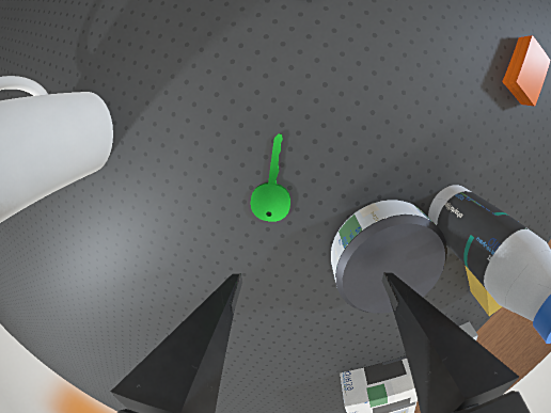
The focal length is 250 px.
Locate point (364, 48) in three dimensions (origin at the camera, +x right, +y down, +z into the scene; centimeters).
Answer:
(5.5, -10.2, 13.3)

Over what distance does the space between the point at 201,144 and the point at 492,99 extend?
0.734 ft

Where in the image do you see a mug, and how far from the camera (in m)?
[42,145], 0.098 m

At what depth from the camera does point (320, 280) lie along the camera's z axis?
0.660 ft

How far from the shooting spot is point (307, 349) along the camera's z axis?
239 millimetres

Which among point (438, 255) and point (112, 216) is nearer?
point (438, 255)

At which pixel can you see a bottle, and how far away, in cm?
(507, 260), 8.6 cm

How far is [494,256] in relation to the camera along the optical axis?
3.75 inches

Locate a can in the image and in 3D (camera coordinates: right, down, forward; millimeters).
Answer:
(387,250), at (70, 28, 147)

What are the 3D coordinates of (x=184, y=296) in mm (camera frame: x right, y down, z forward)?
(-88, 84, 220)

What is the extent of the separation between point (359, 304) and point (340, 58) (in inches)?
6.64

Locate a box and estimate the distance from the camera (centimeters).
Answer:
(378, 393), 21.2 centimeters

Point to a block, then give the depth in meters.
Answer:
(526,70), 0.103 meters

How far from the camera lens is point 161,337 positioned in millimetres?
253

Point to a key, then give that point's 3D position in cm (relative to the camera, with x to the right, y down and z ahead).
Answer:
[271,192], at (-0.3, -0.9, 17.1)

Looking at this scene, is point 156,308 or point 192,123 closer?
point 192,123

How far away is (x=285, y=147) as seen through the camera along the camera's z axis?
6.41 inches

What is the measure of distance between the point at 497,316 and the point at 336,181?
2.078 m

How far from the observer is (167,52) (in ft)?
0.465

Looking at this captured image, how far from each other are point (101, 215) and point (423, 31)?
0.295m

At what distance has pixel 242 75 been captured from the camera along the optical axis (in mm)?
146

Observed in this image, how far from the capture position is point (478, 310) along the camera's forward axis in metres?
0.211

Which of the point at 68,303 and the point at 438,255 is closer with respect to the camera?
the point at 438,255
